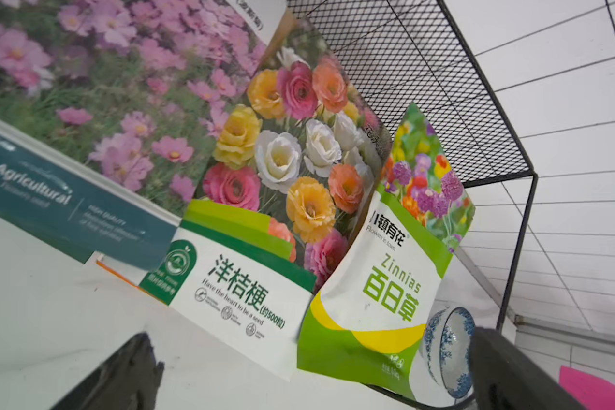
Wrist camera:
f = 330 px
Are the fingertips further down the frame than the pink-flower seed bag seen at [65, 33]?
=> yes
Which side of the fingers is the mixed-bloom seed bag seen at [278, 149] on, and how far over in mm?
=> left by 12
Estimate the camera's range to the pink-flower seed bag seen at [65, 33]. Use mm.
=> 130
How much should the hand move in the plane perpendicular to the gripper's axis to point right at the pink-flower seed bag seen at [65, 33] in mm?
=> left by 93; up by 71
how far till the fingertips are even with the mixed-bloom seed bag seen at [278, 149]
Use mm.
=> 112
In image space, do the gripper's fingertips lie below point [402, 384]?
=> no
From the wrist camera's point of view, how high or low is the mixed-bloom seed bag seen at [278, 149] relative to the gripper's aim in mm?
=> up by 5
